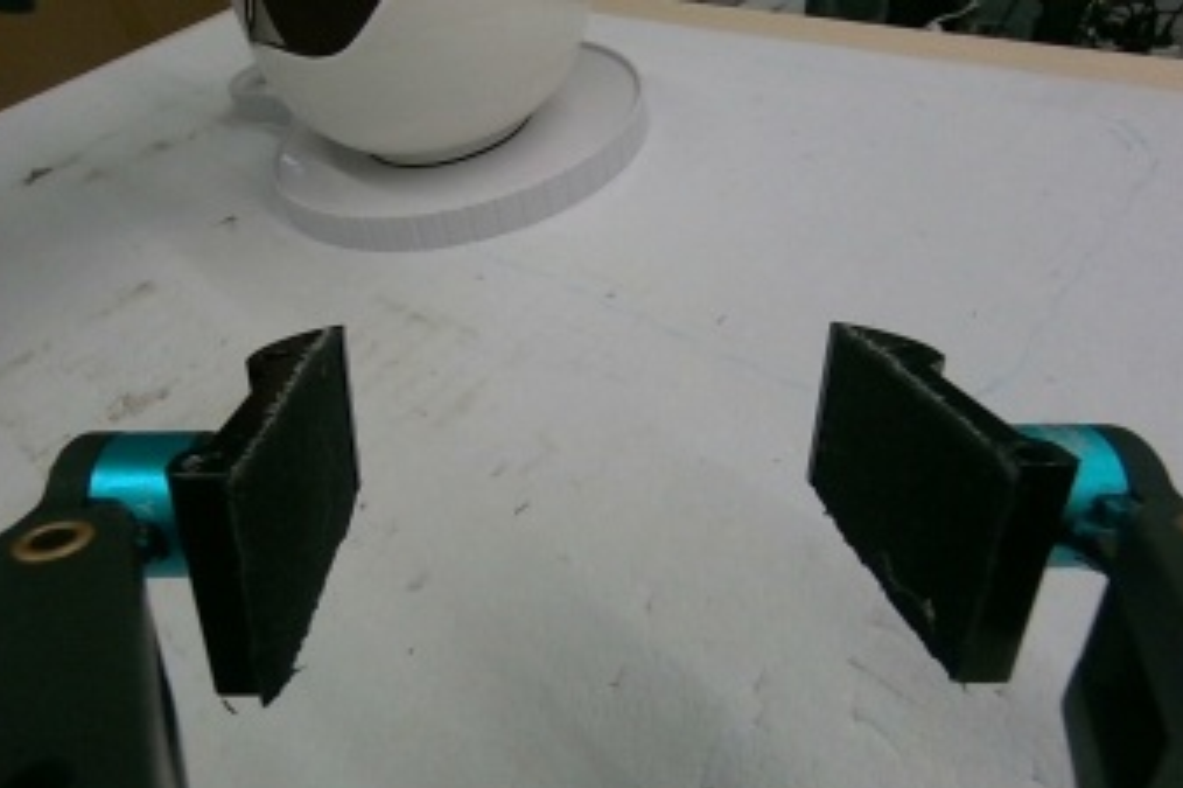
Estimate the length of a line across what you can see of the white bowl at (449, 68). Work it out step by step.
Real span ≈ 10.9 cm
Edges: (271, 82), (561, 82)
Apparent span = 561 − 271 = 290 px
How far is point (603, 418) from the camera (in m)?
0.212
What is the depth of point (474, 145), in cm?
30.0
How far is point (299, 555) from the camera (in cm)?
9.2
